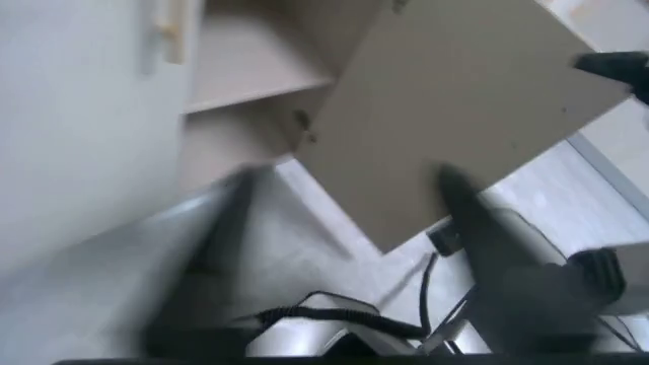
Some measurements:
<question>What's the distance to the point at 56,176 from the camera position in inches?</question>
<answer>About 13.3 inches.</answer>
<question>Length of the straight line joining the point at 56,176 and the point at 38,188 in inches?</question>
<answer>About 0.8 inches.</answer>
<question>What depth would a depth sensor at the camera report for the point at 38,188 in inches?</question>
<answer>About 13.2 inches.</answer>
